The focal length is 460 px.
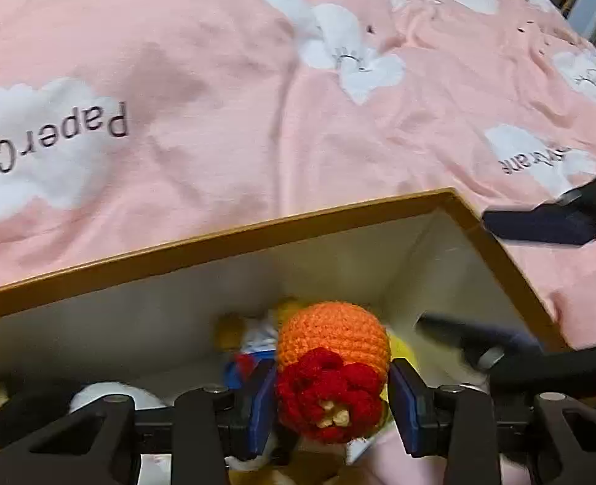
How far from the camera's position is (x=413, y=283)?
0.267 m

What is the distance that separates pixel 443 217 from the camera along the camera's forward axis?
231 millimetres

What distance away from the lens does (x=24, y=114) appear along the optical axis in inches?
11.00

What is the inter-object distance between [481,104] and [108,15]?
395mm

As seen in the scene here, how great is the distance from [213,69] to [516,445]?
0.324 metres

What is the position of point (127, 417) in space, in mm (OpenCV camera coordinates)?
(-36, 36, 87)

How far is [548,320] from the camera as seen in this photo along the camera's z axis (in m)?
0.186

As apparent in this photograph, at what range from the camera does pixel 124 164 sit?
0.308 metres

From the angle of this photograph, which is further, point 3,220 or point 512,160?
point 512,160

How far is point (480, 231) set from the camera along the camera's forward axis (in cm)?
21.5

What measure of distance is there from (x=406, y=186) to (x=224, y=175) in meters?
0.132

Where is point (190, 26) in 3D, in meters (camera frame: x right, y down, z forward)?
(-0.088, -0.169, 0.330)

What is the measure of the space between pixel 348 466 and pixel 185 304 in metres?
0.099

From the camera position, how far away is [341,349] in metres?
0.134

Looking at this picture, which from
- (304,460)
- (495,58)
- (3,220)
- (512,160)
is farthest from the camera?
(495,58)

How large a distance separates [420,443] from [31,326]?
0.473 feet

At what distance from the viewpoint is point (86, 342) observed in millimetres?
182

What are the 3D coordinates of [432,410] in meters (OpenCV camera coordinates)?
(0.032, 0.040, 0.103)

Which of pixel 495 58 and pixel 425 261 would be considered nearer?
pixel 425 261

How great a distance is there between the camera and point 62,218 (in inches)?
11.14

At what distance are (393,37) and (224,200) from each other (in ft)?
1.232

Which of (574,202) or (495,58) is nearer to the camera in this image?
(574,202)

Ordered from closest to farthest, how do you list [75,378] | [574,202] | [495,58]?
[574,202] → [75,378] → [495,58]
